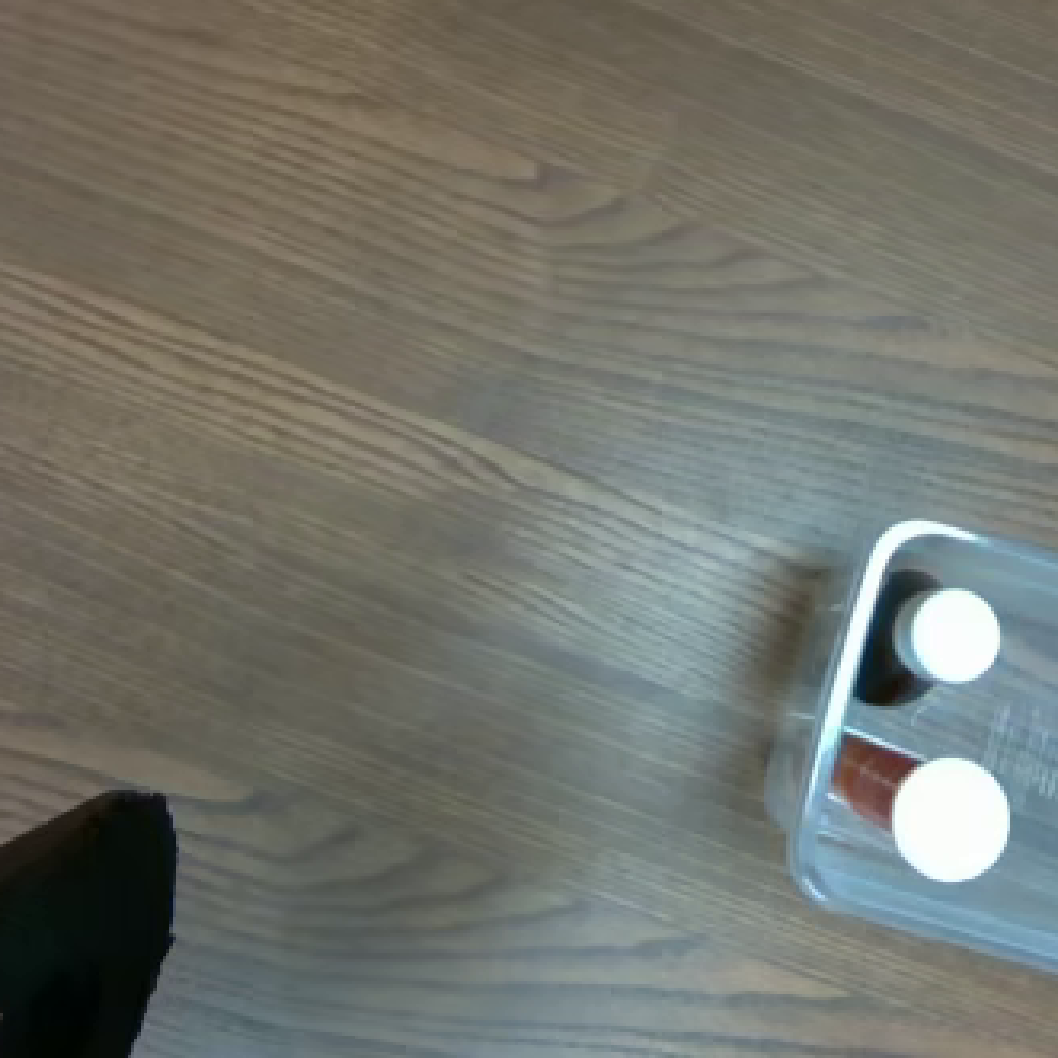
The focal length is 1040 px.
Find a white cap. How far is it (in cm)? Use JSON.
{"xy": [950, 813], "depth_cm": 29.5}
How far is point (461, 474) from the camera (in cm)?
42.8
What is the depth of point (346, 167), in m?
0.440
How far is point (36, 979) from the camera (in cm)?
7.7
